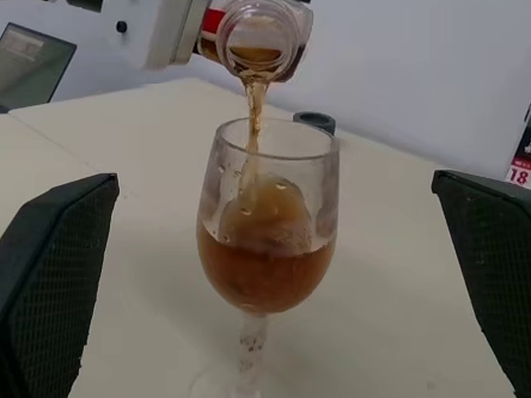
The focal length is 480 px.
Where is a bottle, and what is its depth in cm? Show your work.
Pixel: (255, 30)
Opposite edges: (205, 13), (303, 54)
Apparent size = √((303 - 205)² + (54 - 13)²) = 106 px
True size ≈ 4.9 cm
Distance from the camera = focal length · true size / apparent size = 480 · 4.9 / 106 = 22.2 cm
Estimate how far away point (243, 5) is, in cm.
20.2
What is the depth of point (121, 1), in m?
0.207
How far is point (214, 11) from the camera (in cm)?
20.6
